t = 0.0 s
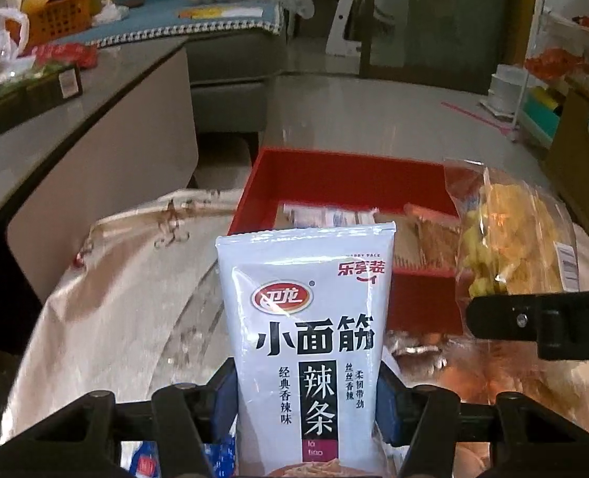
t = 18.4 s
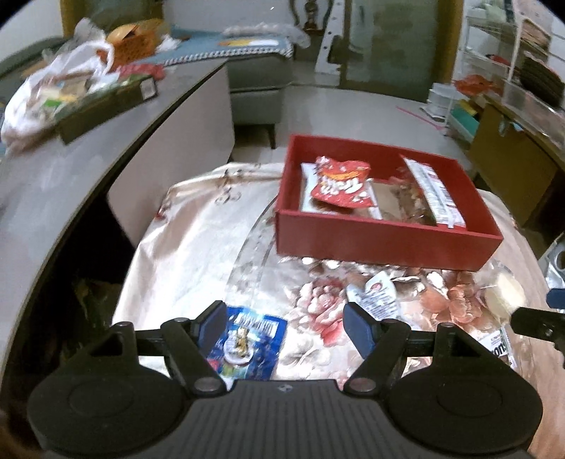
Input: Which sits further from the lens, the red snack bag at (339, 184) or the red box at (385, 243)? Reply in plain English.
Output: the red snack bag
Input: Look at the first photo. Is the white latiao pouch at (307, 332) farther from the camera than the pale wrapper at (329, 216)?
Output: Nope
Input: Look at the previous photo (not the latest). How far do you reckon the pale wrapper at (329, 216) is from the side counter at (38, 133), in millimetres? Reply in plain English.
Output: It's about 326 mm.
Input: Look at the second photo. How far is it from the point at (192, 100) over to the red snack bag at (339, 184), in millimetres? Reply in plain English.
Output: Around 328 mm, point to point.
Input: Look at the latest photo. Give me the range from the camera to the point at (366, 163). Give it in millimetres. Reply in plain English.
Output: Around 335 mm.
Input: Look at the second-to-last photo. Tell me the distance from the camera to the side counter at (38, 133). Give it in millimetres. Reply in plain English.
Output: Around 341 mm.
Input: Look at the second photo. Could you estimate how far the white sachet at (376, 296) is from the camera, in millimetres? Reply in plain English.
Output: 250 mm, roughly.
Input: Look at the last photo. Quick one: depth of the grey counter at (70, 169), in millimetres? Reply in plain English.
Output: 231 mm from the camera.
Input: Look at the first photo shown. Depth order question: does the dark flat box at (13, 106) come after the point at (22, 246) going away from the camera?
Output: Yep
